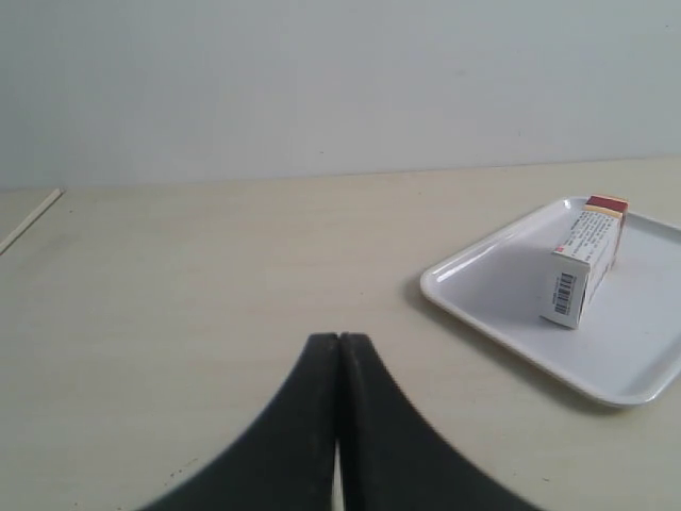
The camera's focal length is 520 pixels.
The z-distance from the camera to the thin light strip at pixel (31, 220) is 63.3 centimetres.
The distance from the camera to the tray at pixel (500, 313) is 42.8 centimetres.
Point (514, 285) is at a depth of 45.8 centimetres.
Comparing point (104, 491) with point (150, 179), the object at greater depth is point (150, 179).
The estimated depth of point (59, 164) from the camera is 67.9 centimetres.
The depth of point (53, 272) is 53.0 centimetres.
